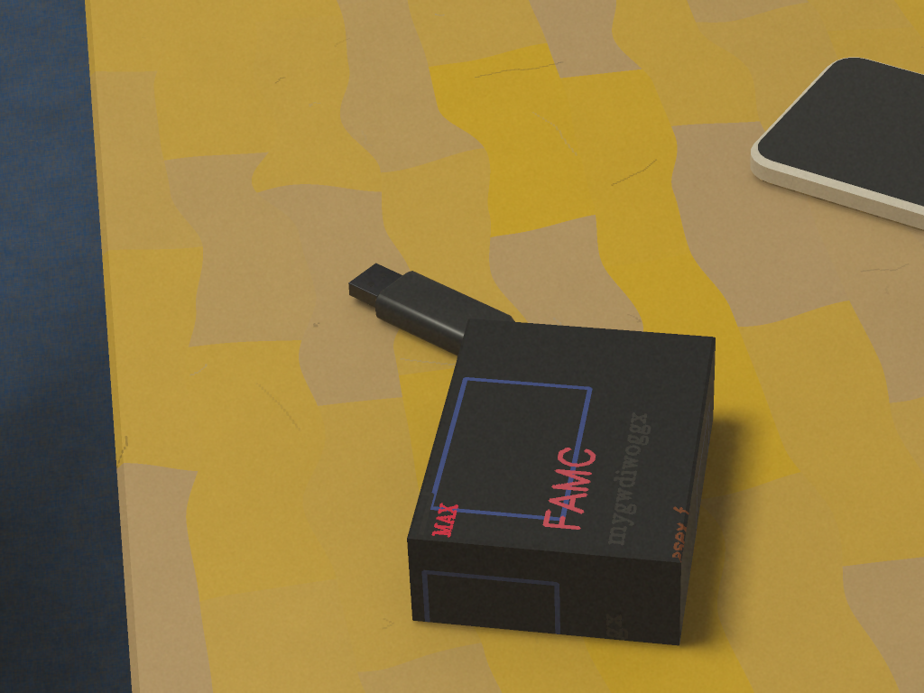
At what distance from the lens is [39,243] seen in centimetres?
213.0

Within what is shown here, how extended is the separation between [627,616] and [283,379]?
0.449ft

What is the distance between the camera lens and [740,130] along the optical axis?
779 millimetres

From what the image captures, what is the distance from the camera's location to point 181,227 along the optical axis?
74.9 centimetres

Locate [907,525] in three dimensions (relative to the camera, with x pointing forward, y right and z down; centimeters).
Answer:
(63.5, 11.1, 4.5)

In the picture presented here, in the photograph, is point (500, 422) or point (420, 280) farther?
point (420, 280)

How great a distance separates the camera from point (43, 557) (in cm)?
182.1

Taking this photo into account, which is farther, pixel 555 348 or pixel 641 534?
pixel 555 348

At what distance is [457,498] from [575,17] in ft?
0.899

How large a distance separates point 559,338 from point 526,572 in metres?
0.080

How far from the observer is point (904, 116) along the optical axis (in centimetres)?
76.7

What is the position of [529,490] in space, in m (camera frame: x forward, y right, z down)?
(0.608, 0.016, 0.034)

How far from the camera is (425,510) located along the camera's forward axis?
1.980 ft

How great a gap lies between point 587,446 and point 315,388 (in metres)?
0.098

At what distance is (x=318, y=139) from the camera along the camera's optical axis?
0.784 meters

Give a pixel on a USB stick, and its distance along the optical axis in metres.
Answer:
(421, 305), 0.700 metres

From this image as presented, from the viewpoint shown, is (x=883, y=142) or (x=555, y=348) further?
(x=883, y=142)

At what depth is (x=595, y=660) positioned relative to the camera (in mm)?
601
